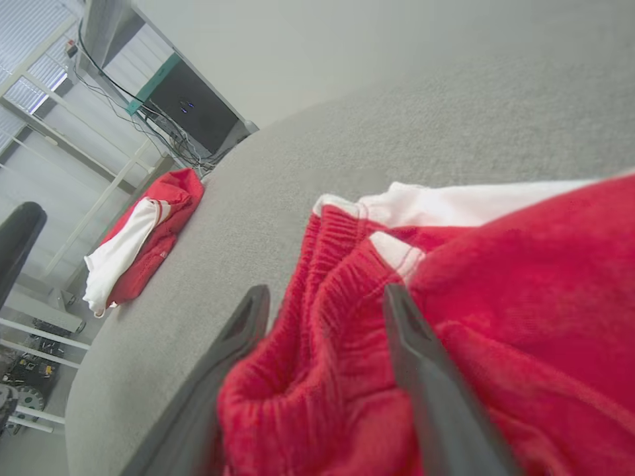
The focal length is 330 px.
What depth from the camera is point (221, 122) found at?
2.242m

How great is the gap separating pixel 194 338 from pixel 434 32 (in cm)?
60.5

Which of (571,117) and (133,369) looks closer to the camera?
(571,117)

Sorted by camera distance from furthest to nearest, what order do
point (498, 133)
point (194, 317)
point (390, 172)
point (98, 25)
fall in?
1. point (98, 25)
2. point (194, 317)
3. point (390, 172)
4. point (498, 133)

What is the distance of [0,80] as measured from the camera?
2.287 meters

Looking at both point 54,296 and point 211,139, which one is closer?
point 211,139

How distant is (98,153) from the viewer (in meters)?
2.707

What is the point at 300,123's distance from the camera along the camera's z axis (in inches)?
14.97

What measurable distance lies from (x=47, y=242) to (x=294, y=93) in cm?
267.4

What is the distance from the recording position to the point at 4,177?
2.403m

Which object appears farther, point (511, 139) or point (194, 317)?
point (194, 317)

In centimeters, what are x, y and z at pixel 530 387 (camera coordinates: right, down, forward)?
(5.4, 3.8, 7.8)

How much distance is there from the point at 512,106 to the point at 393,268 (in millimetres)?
120

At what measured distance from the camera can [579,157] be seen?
0.125 meters

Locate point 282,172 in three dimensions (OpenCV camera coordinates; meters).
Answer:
(-0.033, -0.060, 0.307)

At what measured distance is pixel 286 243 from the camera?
219mm

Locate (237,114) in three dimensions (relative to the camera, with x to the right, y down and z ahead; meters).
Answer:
(-0.255, -0.389, 1.062)

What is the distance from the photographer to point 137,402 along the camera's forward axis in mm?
237

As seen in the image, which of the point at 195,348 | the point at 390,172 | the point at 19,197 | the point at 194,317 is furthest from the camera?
the point at 19,197

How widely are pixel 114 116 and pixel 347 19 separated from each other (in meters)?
2.804

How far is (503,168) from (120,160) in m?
3.242

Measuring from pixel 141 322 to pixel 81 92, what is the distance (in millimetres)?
3067

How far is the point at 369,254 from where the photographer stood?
0.376 feet
